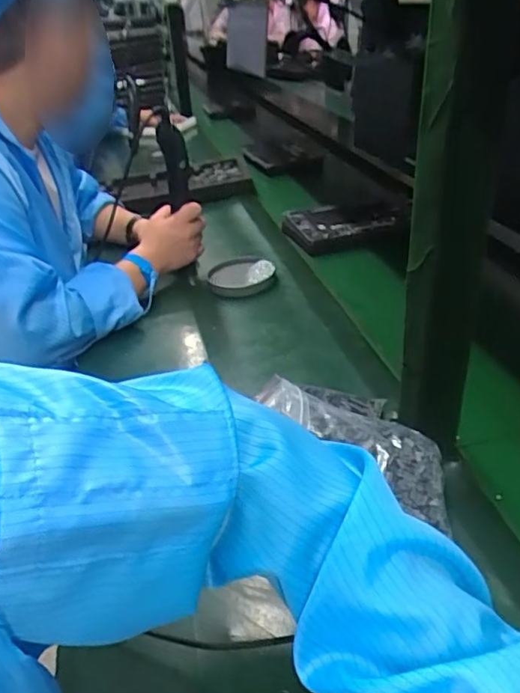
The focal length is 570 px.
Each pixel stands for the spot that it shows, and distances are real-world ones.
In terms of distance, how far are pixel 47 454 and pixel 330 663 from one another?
18.1cm

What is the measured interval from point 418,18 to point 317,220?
35.1 cm

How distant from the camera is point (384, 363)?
708 mm

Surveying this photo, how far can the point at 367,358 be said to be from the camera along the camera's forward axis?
71.1 centimetres

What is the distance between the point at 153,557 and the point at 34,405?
0.299 feet

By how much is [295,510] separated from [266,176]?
1.206 meters

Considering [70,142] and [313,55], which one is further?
[313,55]

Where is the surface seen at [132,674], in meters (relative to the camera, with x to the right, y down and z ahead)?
(-0.096, 0.246, 0.421)

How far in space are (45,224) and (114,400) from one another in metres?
0.672

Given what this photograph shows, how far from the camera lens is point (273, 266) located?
919mm

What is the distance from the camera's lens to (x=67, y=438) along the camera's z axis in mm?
254

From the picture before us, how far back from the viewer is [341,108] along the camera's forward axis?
1.733 metres

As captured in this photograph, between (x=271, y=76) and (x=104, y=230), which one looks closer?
(x=104, y=230)

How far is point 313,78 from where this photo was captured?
222.7 centimetres

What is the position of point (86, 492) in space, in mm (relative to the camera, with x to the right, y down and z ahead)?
(-76, 64, 247)

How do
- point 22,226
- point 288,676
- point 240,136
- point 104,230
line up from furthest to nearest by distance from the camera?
point 240,136, point 104,230, point 22,226, point 288,676

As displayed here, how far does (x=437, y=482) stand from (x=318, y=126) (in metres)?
1.597

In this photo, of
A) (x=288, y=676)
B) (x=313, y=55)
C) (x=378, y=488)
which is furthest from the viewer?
(x=313, y=55)

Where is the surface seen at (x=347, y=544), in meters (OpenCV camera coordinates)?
(0.044, 0.099, 0.283)

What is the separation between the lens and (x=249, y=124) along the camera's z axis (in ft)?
6.325

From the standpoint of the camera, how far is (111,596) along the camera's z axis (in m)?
0.260

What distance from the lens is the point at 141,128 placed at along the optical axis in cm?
154.4
